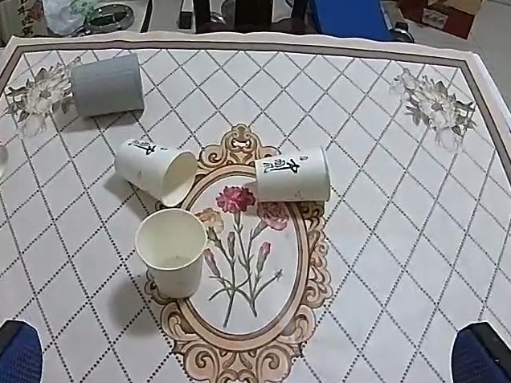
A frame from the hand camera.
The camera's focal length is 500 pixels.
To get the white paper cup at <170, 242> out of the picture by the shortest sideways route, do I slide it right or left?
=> Left.
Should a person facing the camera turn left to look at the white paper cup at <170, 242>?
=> No.
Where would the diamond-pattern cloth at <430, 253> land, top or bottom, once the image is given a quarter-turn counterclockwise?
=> Top.
